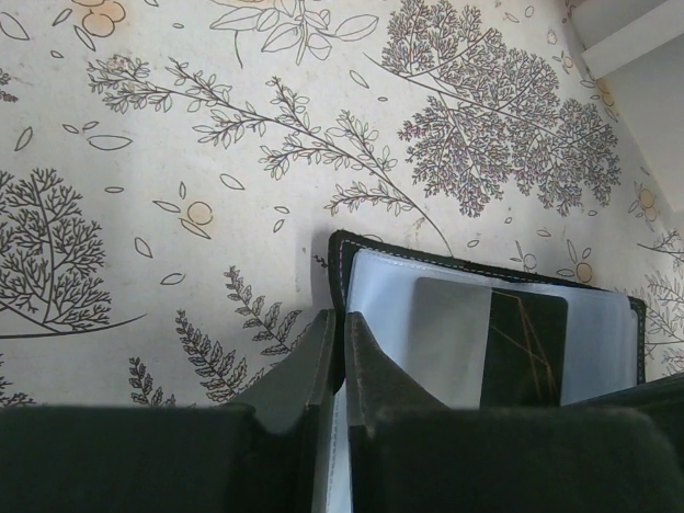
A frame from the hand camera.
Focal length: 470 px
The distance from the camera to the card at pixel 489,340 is one hundred seventy-two millimetres.
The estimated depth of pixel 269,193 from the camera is one hundred fifty-three millimetres.
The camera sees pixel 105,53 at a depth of one hundred thirty-nine millimetres.
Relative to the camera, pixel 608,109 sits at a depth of two hundred twenty-five millimetres.
